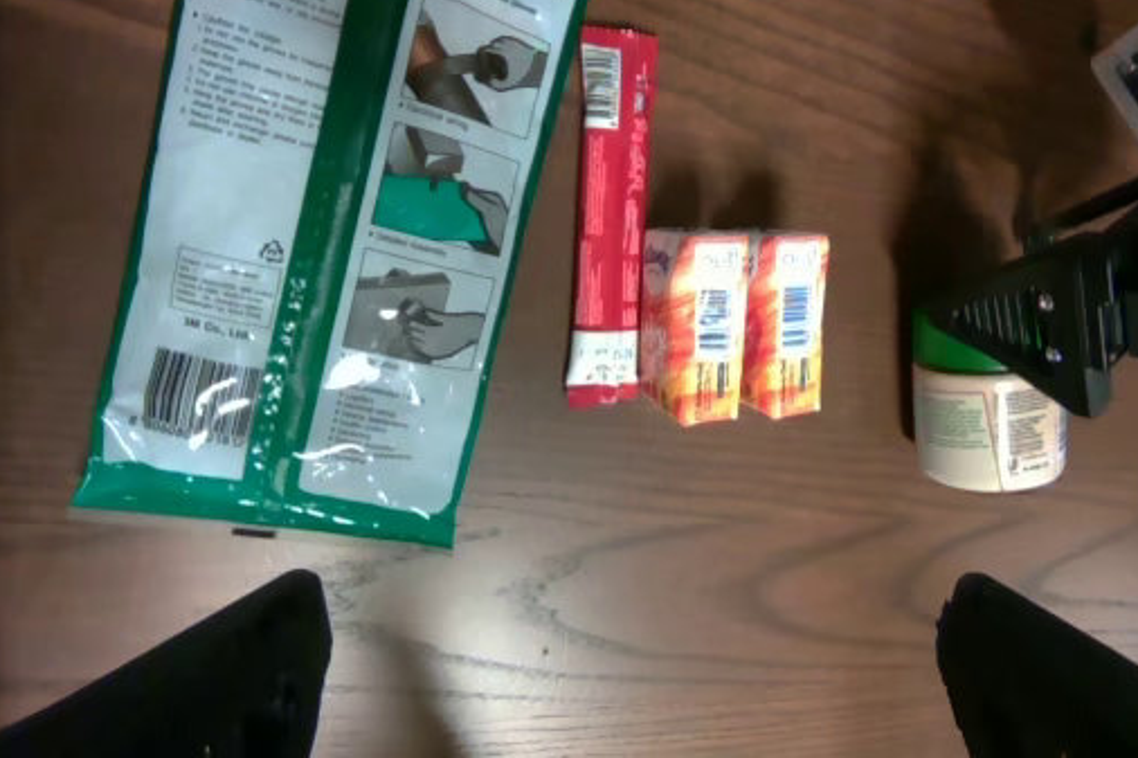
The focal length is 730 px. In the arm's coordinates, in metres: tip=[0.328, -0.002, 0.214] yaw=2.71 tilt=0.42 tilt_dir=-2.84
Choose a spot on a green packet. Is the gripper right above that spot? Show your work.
Green packet: pixel (356, 124)
Where the gripper would land: (461, 349)
Error right in the picture ~ -0.035 m
Error up in the picture ~ 0.085 m
Picture right, in the arm's axes = (cos(yaw), sin(yaw)) = (cos(2.71), sin(2.71)) = (-0.908, 0.418)
Picture up, in the arm's axes = (-sin(yaw), cos(yaw)) = (-0.418, -0.908)
Move = error right * picture right + error up * picture up = -0.035 * (-0.908, 0.418) + 0.085 * (-0.418, -0.908) = (-0.004, -0.092) m
Goal = tip + move = (0.328, -0.002) + (-0.004, -0.092) = (0.324, -0.094) m
Distance to move = sqrt((-0.004)**2 + (-0.092)**2) = 0.092 m
Lined up (within 0.02 m)? 0.092 >= 0.02, so no
